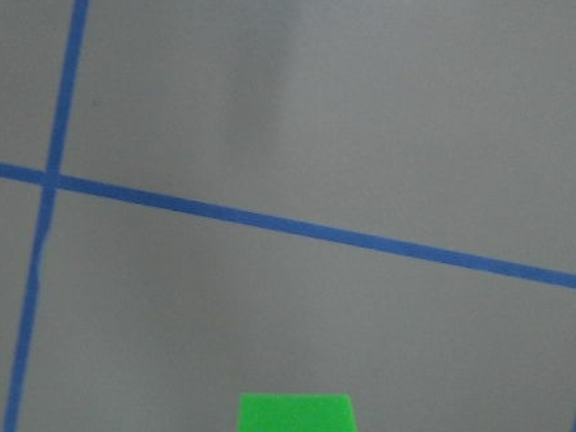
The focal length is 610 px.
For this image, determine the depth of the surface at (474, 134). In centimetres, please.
About 42.4 cm.
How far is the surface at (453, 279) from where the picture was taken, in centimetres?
About 43.6 cm.
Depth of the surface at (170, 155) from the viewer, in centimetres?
About 41.0 cm.
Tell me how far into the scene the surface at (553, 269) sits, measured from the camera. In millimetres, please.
About 440 mm.
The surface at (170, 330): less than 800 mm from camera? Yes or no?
Yes.
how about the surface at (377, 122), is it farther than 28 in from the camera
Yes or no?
No.
